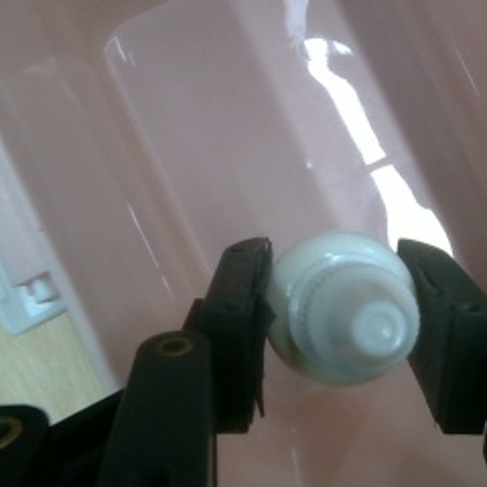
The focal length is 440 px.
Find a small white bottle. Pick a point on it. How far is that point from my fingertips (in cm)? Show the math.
Where the fingertips would meet: pixel (324, 269), depth: about 11.2 cm
Small white bottle: pixel (341, 291), depth: about 7.7 cm
Ahead = object depth - fingertip depth = 7.7 - 11.2 = -3.5 cm
Right of the fingertips: about 0.0 cm
Down from the fingertips: about 0.2 cm
Straight-line distance = sqrt(ahead^2 + right^2 + down^2) = sqrt((-3.5)^2 + 0.0^2 + 0.2^2) = 3.5 cm
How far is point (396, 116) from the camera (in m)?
0.22
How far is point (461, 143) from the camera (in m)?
0.22
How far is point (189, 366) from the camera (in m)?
0.06
